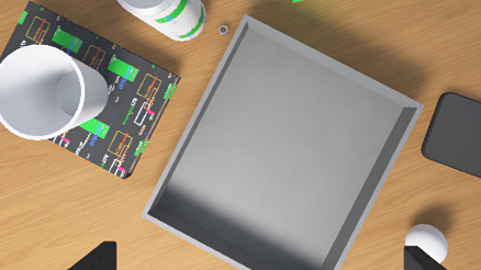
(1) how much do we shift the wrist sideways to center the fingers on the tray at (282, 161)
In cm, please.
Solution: 2.4 centimeters right
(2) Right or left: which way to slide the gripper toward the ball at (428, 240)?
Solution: Right
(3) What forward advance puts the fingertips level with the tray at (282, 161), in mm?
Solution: Approx. 279 millimeters
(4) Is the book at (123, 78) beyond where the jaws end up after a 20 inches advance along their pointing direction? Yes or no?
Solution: No
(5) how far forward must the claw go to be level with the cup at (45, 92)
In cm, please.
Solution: Approx. 24.8 centimeters
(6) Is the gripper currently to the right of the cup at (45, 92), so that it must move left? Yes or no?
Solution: Yes
